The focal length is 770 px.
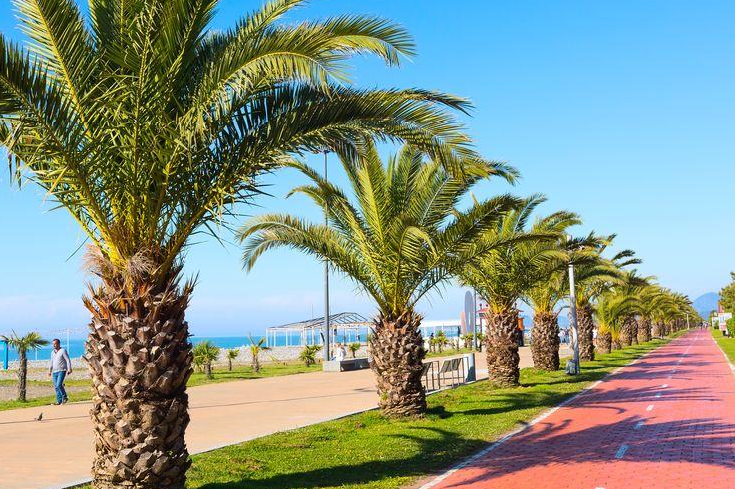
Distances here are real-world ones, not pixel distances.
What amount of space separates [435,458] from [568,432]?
12.4ft

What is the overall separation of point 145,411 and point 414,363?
8663 millimetres

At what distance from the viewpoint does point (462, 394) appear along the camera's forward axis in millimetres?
22345

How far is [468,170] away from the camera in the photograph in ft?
46.3

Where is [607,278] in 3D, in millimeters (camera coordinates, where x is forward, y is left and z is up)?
(34005, -10517, -1481)

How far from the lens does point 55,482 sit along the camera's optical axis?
1052 cm

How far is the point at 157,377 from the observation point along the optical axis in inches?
335

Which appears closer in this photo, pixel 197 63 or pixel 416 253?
pixel 197 63

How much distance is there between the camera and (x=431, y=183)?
16.1 meters

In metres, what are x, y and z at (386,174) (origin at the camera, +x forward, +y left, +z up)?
(16.01, -0.39, 1.45)

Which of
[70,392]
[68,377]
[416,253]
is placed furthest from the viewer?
[68,377]

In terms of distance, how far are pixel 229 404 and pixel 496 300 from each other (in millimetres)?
8962

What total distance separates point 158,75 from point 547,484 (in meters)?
6.99

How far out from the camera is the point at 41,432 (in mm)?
15704

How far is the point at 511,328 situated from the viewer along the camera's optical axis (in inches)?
947

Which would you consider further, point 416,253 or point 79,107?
point 416,253

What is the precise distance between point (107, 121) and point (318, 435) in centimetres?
781

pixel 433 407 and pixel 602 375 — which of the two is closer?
pixel 433 407

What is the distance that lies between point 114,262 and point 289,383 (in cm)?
2122

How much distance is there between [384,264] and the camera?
1609 cm

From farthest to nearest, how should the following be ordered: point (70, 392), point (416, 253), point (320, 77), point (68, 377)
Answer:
point (68, 377)
point (70, 392)
point (416, 253)
point (320, 77)

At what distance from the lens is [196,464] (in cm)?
1146

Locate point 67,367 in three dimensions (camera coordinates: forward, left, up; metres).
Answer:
(20.44, 7.96, -3.28)
